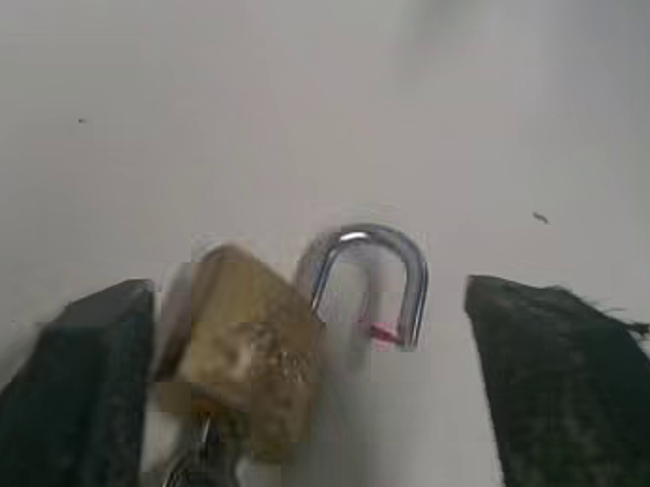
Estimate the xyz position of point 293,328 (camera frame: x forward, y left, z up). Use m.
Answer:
(0.107, 0.005, -0.012)

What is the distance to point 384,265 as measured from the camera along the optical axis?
0.136 m

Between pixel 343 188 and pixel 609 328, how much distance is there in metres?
0.066

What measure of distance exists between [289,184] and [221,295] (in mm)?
36

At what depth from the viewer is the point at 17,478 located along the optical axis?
0.203 ft

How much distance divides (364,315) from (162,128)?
1.87 inches

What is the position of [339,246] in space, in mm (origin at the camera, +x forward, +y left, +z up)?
(130, -2, 0)

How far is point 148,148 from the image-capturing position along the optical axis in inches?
4.79

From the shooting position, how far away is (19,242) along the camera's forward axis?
0.104 meters

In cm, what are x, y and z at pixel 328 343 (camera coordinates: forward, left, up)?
(12.2, 0.0, -1.7)

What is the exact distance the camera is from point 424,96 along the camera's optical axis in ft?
0.548

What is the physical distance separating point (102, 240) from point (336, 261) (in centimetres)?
4.1

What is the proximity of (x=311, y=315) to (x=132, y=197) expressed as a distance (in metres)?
0.034

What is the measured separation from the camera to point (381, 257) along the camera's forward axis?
136 mm

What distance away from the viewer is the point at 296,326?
107 mm

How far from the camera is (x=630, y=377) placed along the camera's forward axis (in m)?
0.075

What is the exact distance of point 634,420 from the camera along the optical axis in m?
0.070
